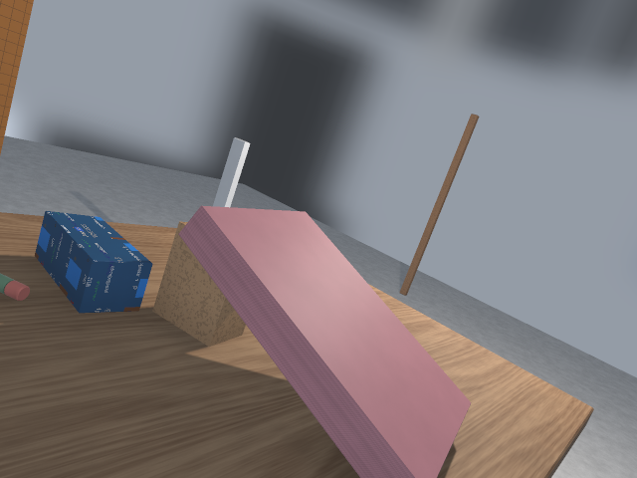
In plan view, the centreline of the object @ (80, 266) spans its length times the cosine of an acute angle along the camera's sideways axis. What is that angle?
About 44°.

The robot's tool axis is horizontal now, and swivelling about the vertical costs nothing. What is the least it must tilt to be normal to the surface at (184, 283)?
About 0°.

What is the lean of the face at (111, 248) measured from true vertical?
About 90°.

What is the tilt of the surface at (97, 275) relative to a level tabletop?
About 90°.

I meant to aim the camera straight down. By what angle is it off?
About 79°.

